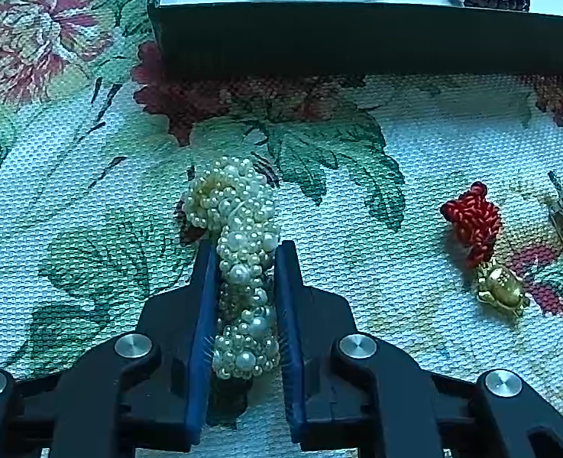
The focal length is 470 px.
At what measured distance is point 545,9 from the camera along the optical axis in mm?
194

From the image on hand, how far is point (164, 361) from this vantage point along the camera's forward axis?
79 millimetres

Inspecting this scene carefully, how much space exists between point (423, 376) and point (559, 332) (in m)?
0.088

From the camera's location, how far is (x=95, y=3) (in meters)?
0.172

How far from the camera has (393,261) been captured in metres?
0.138

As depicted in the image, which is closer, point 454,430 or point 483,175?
point 454,430

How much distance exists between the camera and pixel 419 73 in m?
0.168

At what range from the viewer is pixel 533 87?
0.563 ft

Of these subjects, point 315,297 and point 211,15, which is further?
point 211,15

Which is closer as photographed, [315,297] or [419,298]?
[315,297]

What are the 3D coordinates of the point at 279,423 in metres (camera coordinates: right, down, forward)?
(0.000, 0.052, 0.118)

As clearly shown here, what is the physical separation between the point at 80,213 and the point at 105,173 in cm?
1.6

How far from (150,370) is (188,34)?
0.104 metres

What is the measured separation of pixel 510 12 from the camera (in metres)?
0.136

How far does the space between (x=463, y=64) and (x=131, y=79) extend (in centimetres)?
12.6

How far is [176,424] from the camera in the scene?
67mm

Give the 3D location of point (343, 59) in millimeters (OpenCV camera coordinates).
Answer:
(22, -59, 156)

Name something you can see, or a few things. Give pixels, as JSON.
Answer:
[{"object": "bunchy pearl bracelet", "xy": [241, 259]}]
